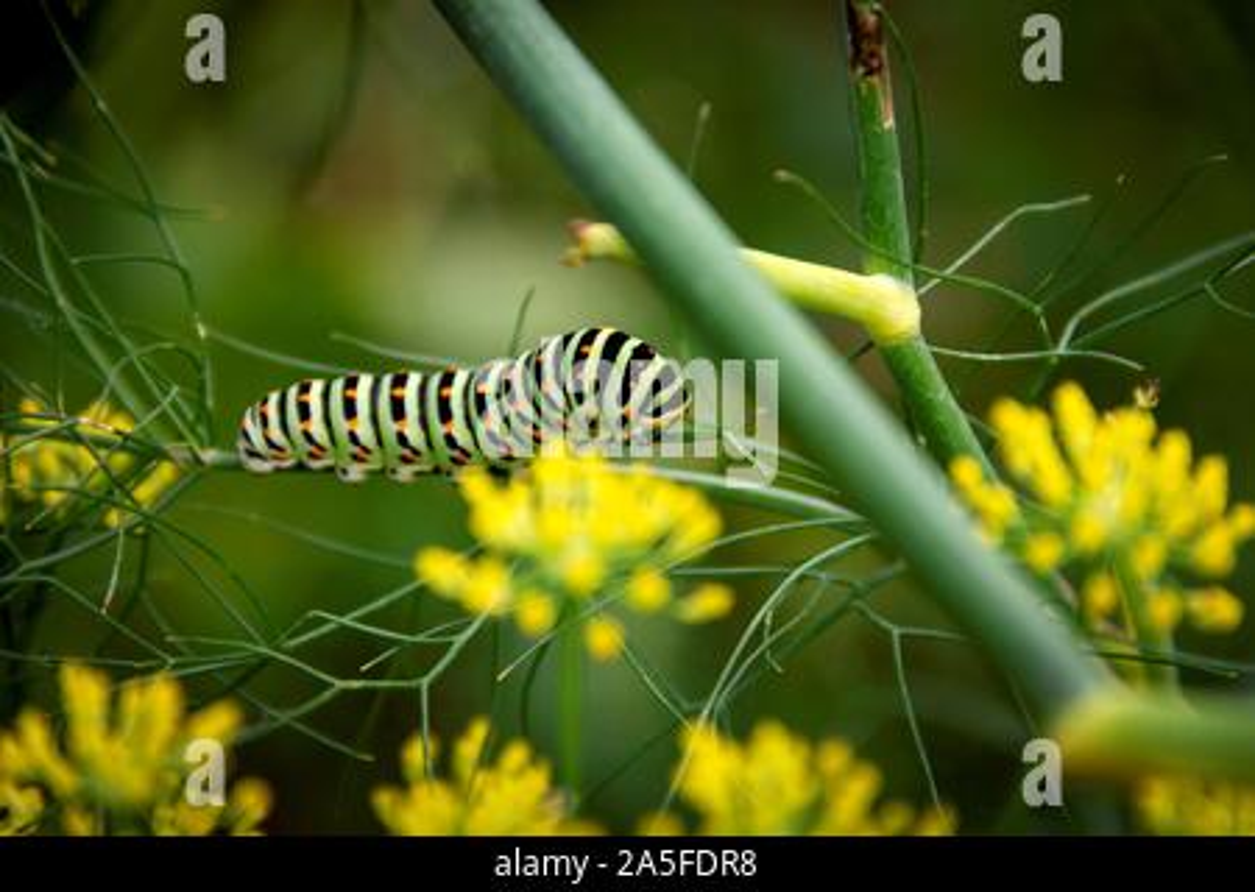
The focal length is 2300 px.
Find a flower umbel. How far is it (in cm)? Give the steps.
Pixel: (787, 790)
Opposite edges: (679, 776), (952, 815)
Apparent span = sqrt((952 - 679)^2 + (815 - 776)^2) = 276 px
Real span: about 2.5 cm
Depth = focal length * real span / apparent span = 2300 * 2.5 / 276 = 20.8 cm
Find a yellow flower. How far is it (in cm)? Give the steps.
Pixel: (578, 547)
Opposite edges: (422, 550), (706, 547)
Apparent span = sqrt((706 - 422)^2 + (550 - 547)^2) = 284 px
Real span: about 2.4 cm
Depth = focal length * real span / apparent span = 2300 * 2.4 / 284 = 19.4 cm
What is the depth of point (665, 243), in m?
0.156
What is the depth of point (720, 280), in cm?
15.6
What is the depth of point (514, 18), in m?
0.163
